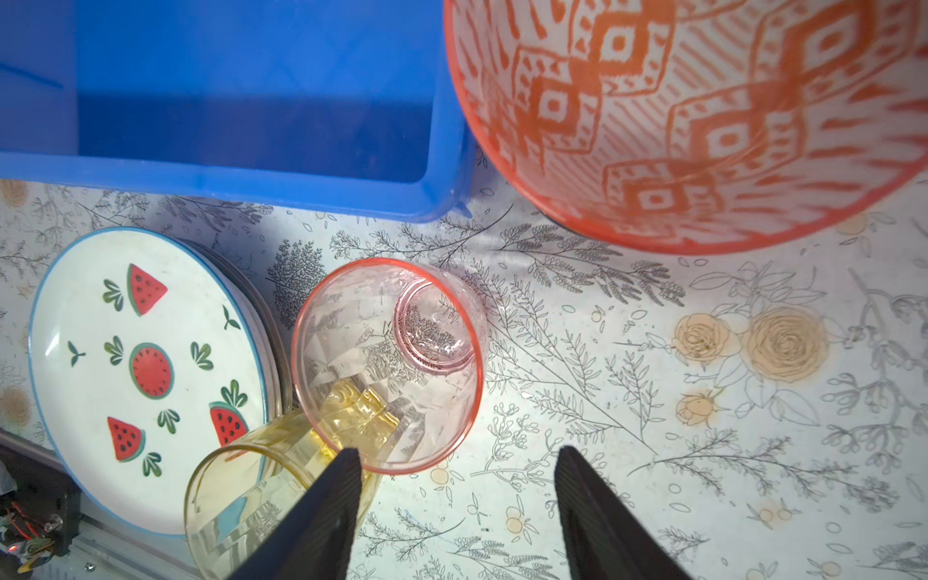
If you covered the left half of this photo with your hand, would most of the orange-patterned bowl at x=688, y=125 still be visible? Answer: yes
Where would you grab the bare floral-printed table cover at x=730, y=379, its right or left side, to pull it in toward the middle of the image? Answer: left
